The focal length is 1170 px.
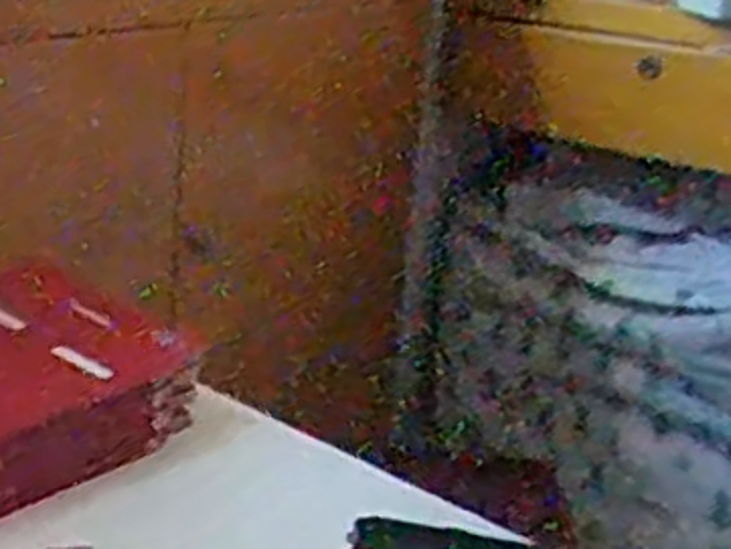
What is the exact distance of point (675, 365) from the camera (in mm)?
1465

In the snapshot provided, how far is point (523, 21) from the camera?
144.0 centimetres

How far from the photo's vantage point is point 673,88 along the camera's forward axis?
141.0 centimetres

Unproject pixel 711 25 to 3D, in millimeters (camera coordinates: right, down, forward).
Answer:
(367, -269, 1306)

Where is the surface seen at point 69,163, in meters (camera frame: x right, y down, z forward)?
(-0.223, -0.084, 0.860)

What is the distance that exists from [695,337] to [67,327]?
0.885 meters

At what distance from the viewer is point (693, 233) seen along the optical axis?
1.467 metres

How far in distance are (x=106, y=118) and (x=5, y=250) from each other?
0.138m

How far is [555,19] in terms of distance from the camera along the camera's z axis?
1.424 metres

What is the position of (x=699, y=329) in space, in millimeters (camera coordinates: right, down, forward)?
(384, 61, 1445)

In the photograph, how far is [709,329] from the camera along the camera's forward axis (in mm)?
1436

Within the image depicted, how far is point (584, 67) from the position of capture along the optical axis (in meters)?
1.459

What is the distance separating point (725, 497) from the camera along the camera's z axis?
150.8 centimetres

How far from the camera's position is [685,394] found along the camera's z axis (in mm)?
1474
